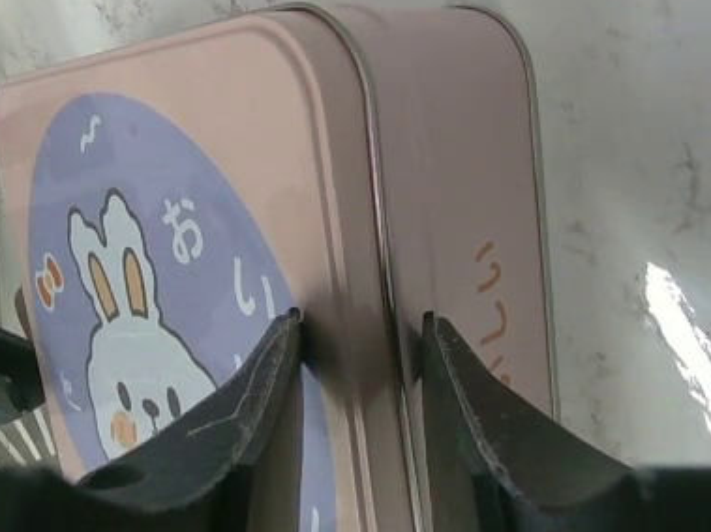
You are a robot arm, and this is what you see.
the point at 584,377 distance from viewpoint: 19 cm
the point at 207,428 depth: 9 cm
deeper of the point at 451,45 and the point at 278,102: the point at 451,45
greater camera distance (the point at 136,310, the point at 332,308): the point at 136,310
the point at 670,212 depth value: 16 cm
